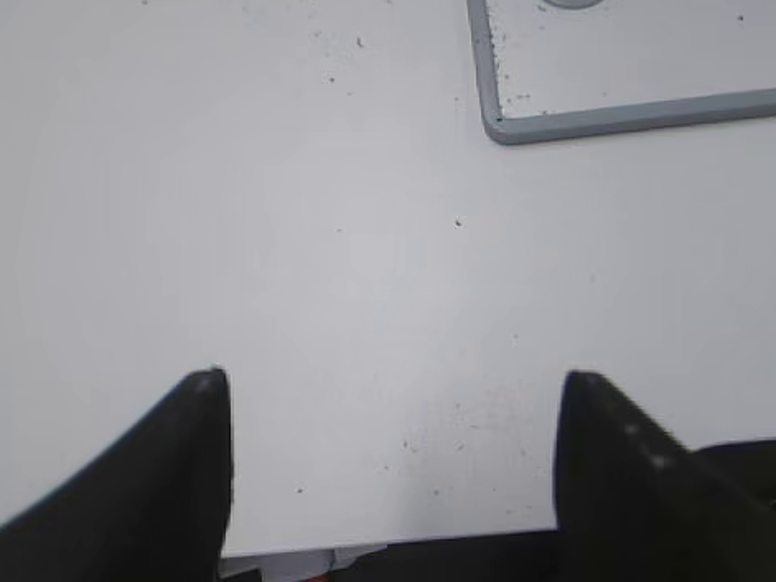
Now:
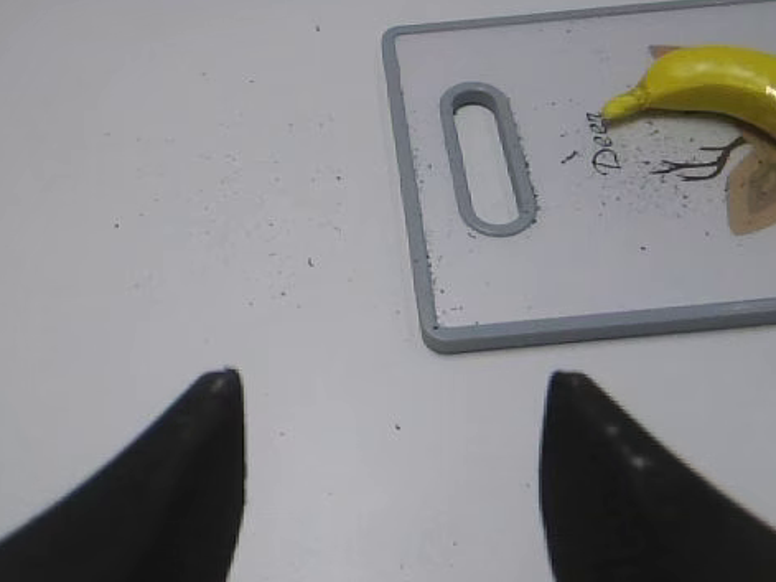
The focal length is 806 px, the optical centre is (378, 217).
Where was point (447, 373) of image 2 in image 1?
[513, 165]
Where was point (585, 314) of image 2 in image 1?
[668, 100]
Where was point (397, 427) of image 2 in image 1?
[458, 224]
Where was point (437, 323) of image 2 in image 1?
[501, 114]
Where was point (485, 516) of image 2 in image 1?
[547, 316]
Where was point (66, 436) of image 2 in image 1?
[122, 235]
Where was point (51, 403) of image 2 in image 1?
[103, 201]
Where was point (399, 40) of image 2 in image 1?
out of view
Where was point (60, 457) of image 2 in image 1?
[119, 256]
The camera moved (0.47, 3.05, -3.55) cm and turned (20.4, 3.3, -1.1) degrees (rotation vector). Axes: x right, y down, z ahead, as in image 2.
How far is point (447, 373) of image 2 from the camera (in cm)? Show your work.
In image 1: (513, 165)
Lens distortion: small
Corrected for the turn = (513, 165) rotated by (-20.4, -3.3, 1.1) degrees = (468, 461)
Parallax in y = 461 - 373 = 88 px
Pixels from centre = 461 - 217 = 244 px
Depth = (focal length × move down - pixels from centre × move ahead) / parallax = (806 × 3.05 - 244 × (-3.55)) / 88 = (2458.3 - (-866.2)) / 88 = 3324.5 / 88 = 37.8 cm
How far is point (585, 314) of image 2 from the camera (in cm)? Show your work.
In image 1: (668, 100)
Lens distortion: small
Corrected for the turn = (668, 100) rotated by (-20.4, -3.3, 1.1) degrees = (619, 395)
Parallax in y = 395 - 314 = 81 px
Pixels from centre = 395 - 217 = 178 px
Depth = (focal length × move down - pixels from centre × move ahead) / parallax = (806 × 3.05 - 178 × (-3.55)) / 81 = (2458.3 - (-631.9)) / 81 = 3090.2 / 81 = 38.2 cm
